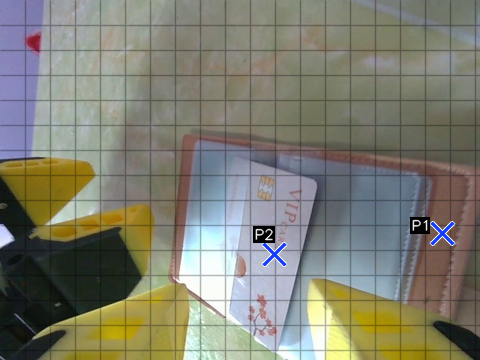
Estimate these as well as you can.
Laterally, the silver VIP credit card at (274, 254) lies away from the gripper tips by 1.4cm right.
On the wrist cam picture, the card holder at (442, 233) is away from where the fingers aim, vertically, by 1.0cm up.
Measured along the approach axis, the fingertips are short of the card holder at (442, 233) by 1.8cm.
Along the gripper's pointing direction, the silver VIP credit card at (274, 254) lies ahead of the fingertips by 5.0cm.
